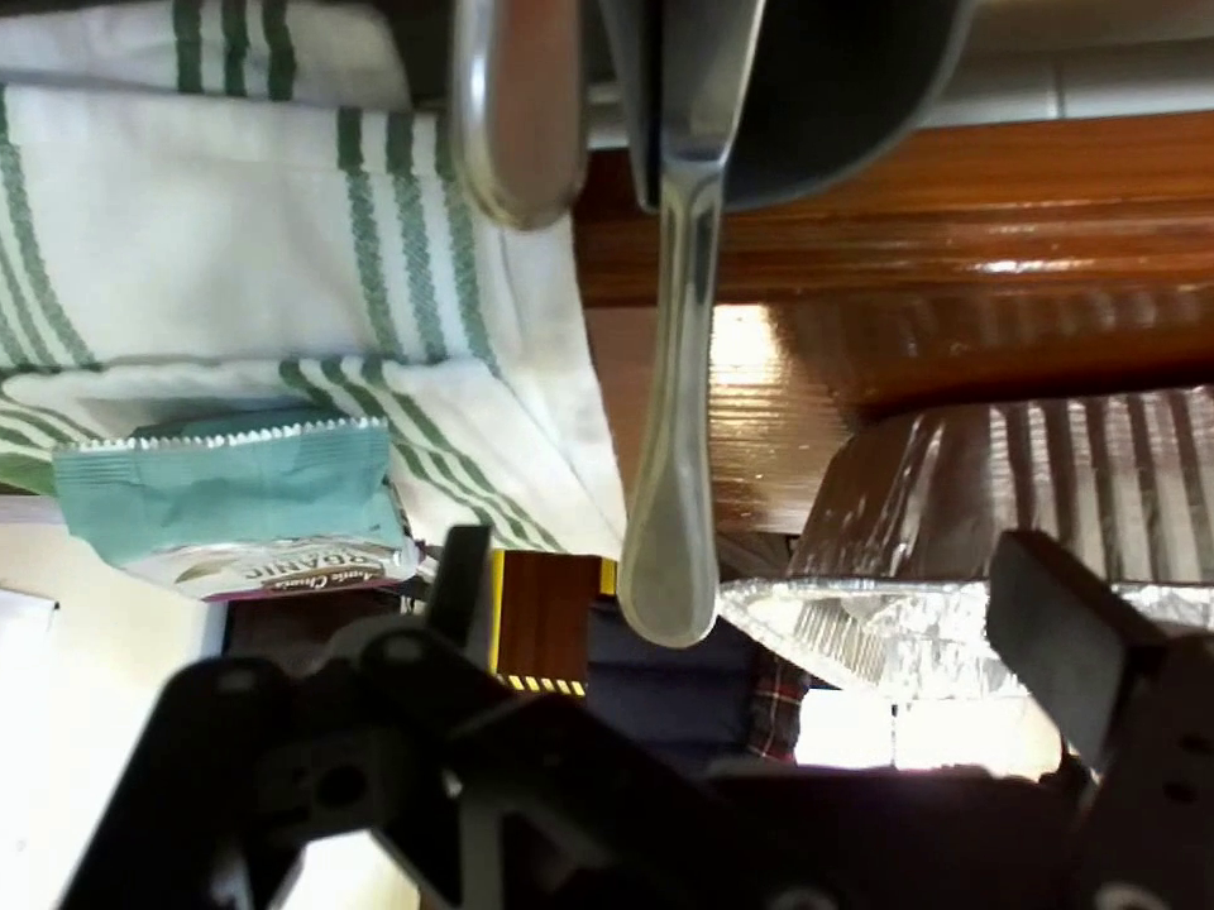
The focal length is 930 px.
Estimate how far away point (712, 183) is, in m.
0.170
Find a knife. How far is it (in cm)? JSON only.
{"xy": [683, 379], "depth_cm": 16.7}
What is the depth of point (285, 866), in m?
0.109
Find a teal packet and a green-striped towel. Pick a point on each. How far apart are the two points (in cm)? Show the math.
Teal packet: at (239, 493), depth ~ 25.8 cm
Green-striped towel: at (214, 216), depth ~ 23.1 cm
Difference in the image plane ~ 7.0 cm
Depth difference = 25.8 - 23.1 = 2.7 cm
Straight-line distance = sqrt(difference in the image plane**2 + depth difference**2) = sqrt(7.0**2 + 2.7**2) = 7.5 cm
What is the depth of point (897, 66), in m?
0.160
